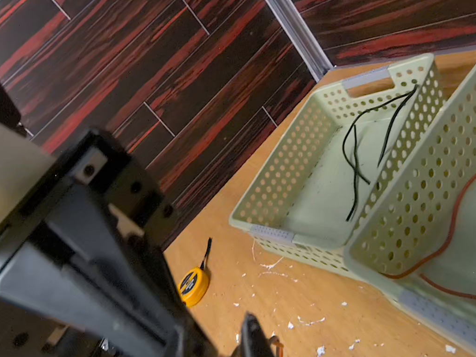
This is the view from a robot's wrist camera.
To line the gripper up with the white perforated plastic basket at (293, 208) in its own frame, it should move 13.5 cm to the right and 22.0 cm down.
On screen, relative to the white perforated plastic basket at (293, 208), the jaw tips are lower.
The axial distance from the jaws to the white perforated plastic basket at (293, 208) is 35.8 cm.
